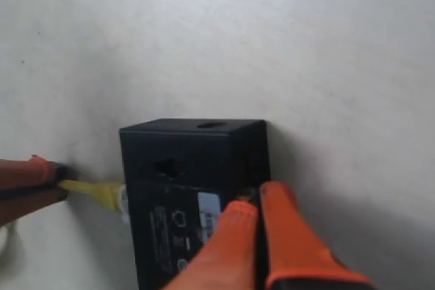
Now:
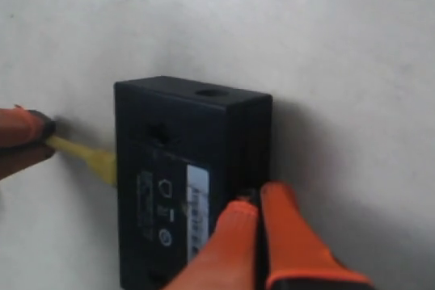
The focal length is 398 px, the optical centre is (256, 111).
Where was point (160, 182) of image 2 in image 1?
[173, 214]
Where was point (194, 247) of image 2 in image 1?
hidden
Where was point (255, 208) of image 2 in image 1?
on the gripper
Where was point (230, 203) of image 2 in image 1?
on the gripper
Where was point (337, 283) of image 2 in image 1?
on the gripper
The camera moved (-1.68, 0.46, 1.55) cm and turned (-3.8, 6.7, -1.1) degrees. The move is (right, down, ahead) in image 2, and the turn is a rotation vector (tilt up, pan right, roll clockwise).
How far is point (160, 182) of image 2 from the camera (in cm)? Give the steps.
Match in image 1: (173, 214)
Lens distortion: small
Corrected for the turn = (173, 214) rotated by (3.8, -6.7, 1.1) degrees = (123, 187)
Disparity in x = 123 - 160 = -37 px
Pixels from centre = 123 - 256 = -133 px
Depth = (focal length * move right - pixels from centre * move ahead) / disparity = (398 * (-1.68) - (-133) * 1.55) / (-37) = (-668.64 - (-206.15)) / (-37) = -462.49 / (-37) = 12.5 cm
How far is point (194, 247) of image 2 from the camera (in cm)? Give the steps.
Match in image 1: hidden, so can't triangulate
Depth by eye: about 11.6 cm
